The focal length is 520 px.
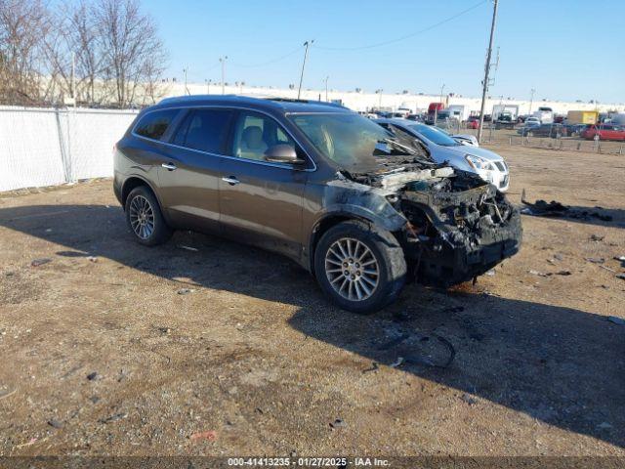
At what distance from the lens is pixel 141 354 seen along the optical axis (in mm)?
4129

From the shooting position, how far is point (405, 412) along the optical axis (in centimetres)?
344

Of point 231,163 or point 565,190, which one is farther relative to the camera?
point 565,190

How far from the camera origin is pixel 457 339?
4492 millimetres

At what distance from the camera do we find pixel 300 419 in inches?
131

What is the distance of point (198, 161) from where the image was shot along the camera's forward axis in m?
6.00

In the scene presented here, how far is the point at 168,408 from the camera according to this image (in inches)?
134

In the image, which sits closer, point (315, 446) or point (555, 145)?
point (315, 446)

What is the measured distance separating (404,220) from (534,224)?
549 cm

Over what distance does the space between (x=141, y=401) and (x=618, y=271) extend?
6.03 metres

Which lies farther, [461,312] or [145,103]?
[145,103]

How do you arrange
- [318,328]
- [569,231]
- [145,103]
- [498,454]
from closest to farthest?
[498,454] → [318,328] → [569,231] → [145,103]

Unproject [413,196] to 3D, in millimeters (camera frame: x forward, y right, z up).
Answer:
(4828, 946, 352)

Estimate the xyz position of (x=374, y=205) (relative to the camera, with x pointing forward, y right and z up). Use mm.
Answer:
(4684, 563, 262)

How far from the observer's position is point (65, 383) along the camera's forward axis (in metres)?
3.68

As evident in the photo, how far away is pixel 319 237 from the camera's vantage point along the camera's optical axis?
514cm

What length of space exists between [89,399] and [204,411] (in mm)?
819

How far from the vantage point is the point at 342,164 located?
5.12 meters

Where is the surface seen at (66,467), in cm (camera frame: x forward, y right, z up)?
(285, -136, -129)

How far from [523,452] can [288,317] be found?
2.41 m

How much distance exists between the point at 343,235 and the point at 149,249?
11.0 ft

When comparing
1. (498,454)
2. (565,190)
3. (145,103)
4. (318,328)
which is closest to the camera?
(498,454)

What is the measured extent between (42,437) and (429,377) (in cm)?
262
